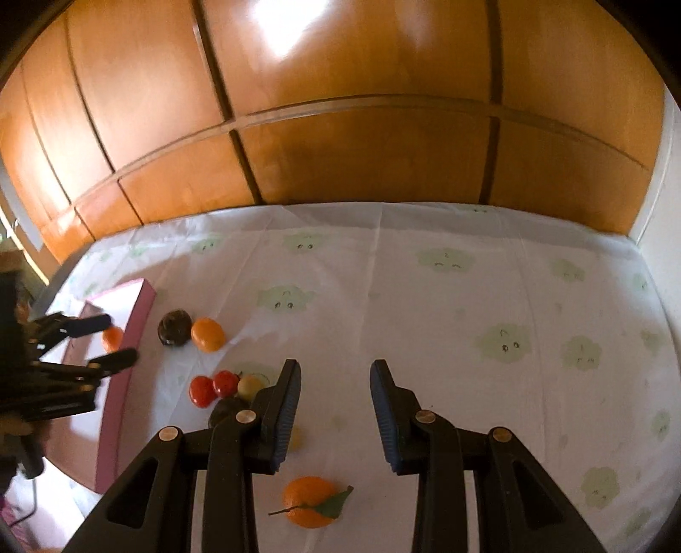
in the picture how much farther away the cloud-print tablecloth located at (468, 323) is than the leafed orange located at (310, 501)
Approx. 0.100 m.

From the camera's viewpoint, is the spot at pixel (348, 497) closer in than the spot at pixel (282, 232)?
Yes.

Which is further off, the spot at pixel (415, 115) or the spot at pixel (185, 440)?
The spot at pixel (415, 115).

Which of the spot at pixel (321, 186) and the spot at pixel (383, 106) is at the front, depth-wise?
The spot at pixel (383, 106).

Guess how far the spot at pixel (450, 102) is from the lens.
Approx. 0.241 m.

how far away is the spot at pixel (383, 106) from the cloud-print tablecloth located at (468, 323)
Approx. 0.284 m.

